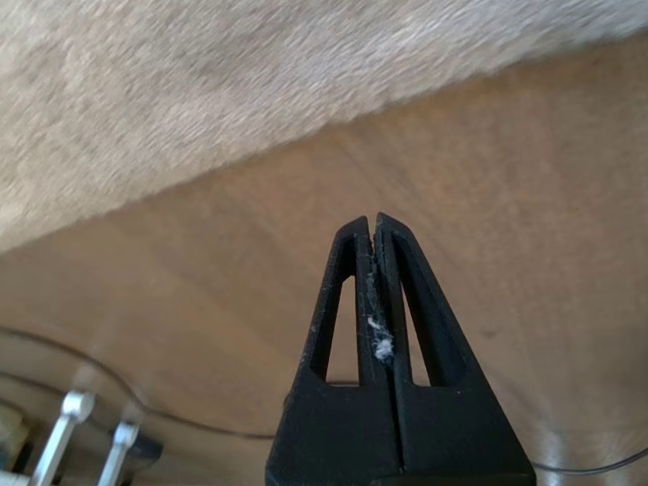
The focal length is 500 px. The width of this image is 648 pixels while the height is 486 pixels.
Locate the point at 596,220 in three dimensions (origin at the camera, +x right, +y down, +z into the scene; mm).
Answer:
(186, -15, 340)

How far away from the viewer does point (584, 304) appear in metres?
0.425

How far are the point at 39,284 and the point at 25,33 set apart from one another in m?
0.323

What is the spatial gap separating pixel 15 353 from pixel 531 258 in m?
0.673

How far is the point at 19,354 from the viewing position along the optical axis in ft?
2.274

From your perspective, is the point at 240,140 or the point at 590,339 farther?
the point at 590,339

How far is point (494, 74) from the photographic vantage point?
0.860 ft

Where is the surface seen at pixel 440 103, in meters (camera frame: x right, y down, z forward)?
(0.065, -0.077, 0.281)

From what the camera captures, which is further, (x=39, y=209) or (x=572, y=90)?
(x=39, y=209)

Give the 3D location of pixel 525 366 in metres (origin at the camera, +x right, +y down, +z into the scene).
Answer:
(0.218, 0.134, 0.538)

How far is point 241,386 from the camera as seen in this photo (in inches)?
27.88

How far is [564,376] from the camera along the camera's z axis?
1.790 ft

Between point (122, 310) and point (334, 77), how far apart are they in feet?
1.302

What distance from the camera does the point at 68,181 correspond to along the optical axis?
0.365 m

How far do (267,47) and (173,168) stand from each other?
0.403ft

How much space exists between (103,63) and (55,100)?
4.9cm

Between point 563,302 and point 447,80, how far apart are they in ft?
0.843

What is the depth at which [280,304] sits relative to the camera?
1.625 ft

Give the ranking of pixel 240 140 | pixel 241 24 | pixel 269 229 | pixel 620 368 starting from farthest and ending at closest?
1. pixel 620 368
2. pixel 269 229
3. pixel 240 140
4. pixel 241 24

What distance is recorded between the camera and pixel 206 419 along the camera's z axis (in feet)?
2.798

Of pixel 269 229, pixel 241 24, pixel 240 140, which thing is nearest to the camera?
pixel 241 24

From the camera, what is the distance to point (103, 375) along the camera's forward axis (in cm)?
73.0

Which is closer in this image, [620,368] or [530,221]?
[530,221]
